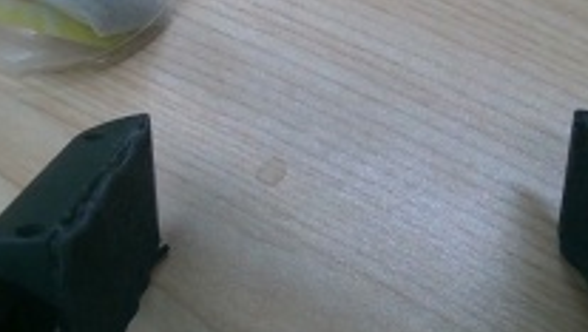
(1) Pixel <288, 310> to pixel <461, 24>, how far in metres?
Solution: They're about 0.069 m apart.
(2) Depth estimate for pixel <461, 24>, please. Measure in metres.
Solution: 0.128 m, roughly.
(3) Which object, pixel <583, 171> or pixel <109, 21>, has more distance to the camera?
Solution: Pixel <109, 21> lies farther out.
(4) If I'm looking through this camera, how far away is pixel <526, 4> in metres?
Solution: It's roughly 0.130 m from the lens.
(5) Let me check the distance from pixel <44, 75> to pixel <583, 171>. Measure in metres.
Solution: My estimate is 0.100 m.
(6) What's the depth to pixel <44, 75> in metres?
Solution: Somewhere near 0.123 m.
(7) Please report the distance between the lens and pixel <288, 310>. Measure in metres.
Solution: Pixel <288, 310> sits about 0.103 m away.
